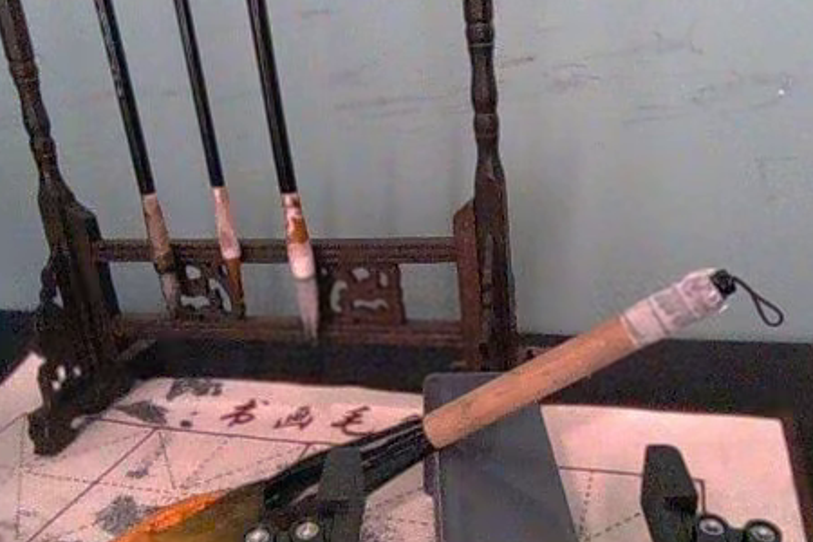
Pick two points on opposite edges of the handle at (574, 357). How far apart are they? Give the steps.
Actual size: about 11.5 cm
Opposite edges: (425, 432), (714, 287)
Apparent size = sqrt((714 - 425)^2 + (432 - 287)^2) = 323 px
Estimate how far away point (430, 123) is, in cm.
46.0
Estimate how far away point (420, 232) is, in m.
0.491
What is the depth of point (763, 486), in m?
0.316
